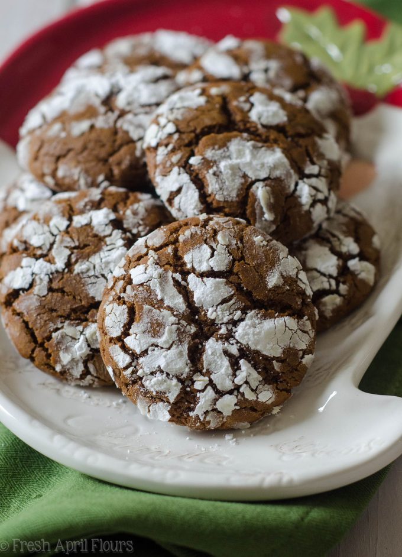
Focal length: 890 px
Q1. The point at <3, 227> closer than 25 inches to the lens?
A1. Yep

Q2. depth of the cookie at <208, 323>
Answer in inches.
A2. Approximately 10.3 inches

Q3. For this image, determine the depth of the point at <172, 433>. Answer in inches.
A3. Approximately 10.5 inches

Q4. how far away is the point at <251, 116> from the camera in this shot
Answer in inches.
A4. Approximately 11.5 inches

